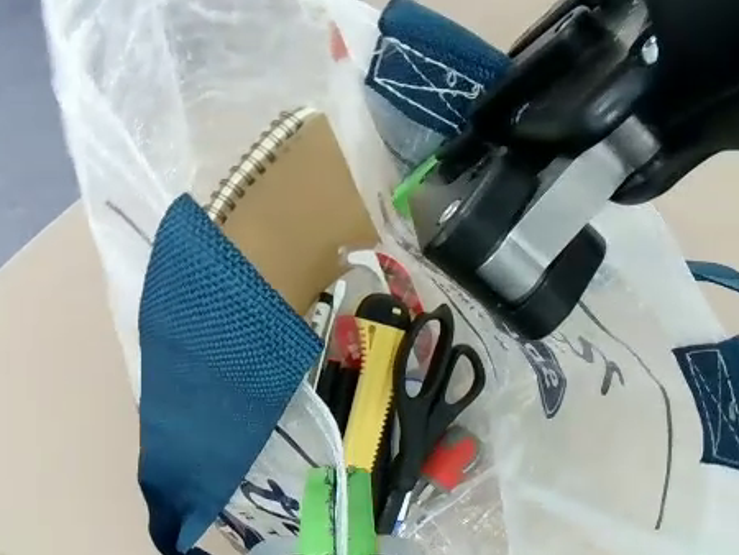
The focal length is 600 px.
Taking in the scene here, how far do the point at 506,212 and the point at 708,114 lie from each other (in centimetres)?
3.5

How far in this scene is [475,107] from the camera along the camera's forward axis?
12.1cm

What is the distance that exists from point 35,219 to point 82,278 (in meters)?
1.177

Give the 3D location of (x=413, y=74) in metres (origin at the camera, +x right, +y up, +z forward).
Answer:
(0.010, 0.046, 0.130)

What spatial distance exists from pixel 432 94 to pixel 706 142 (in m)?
0.068

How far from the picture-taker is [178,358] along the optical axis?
10.6 centimetres

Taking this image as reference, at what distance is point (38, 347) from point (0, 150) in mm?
1393

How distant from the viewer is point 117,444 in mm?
393

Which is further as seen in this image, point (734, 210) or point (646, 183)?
point (734, 210)

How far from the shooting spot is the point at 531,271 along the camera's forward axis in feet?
0.306

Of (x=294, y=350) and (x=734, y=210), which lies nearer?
(x=294, y=350)

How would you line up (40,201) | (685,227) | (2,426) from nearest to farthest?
1. (2,426)
2. (685,227)
3. (40,201)

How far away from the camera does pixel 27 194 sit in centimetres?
142.1

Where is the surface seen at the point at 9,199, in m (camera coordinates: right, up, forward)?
(-0.980, 0.230, 1.415)

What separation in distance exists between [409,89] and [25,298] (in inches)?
16.26

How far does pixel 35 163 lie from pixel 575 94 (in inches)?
66.65

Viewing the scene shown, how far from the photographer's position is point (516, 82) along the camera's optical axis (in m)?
0.107

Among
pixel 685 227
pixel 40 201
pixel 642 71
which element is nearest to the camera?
pixel 642 71

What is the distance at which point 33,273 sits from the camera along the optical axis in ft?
1.419

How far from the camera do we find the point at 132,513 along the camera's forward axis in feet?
1.235

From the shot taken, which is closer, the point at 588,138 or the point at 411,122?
the point at 588,138

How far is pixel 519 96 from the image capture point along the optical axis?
106mm

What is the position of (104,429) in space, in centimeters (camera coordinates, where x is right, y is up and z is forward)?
(-19.4, -10.9, 39.6)
